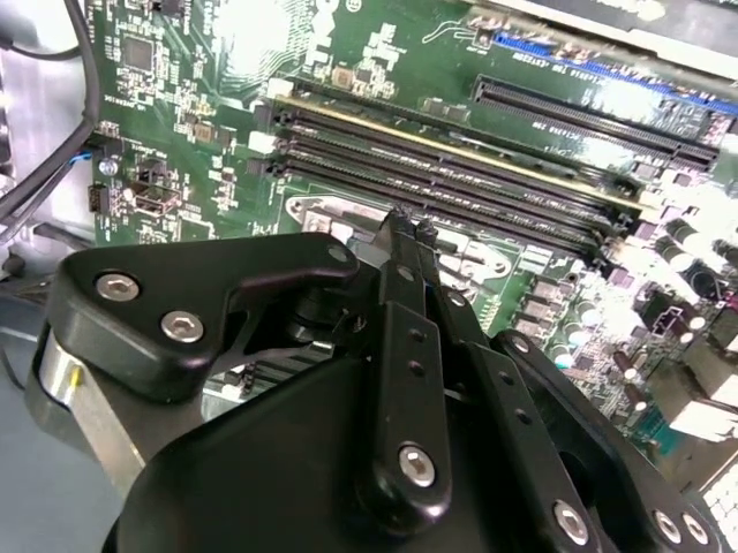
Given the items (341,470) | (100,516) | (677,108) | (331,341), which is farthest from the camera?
(100,516)

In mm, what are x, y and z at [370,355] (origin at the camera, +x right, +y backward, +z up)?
(1, -89, -16)

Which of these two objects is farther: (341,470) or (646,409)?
(646,409)

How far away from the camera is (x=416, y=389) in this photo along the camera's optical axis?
0.250 ft

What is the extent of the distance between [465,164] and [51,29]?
18.3 cm

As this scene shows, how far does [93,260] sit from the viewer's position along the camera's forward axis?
0.243 feet

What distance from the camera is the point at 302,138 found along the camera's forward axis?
183 mm

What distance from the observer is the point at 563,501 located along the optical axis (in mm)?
67

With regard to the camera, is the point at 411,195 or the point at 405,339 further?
the point at 411,195

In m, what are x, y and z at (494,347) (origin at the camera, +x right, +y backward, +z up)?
(0.033, -0.118, -0.019)

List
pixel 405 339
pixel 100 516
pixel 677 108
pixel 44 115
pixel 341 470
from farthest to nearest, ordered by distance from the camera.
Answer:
pixel 44 115 → pixel 100 516 → pixel 677 108 → pixel 405 339 → pixel 341 470

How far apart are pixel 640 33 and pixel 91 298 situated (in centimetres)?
11.8

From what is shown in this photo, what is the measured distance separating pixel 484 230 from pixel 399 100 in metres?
0.06

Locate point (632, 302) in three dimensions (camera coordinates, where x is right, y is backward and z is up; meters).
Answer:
(0.119, -0.203, -0.013)

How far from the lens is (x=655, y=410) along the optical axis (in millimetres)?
225

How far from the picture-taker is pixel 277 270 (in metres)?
0.10

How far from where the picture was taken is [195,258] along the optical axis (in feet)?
0.28

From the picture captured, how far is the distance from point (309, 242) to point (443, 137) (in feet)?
0.27

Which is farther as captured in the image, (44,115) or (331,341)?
(44,115)

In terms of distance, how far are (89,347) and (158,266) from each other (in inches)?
0.71

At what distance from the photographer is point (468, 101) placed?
6.79 inches

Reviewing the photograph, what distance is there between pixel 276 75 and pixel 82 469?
0.626ft

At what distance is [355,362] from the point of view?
3.44 inches
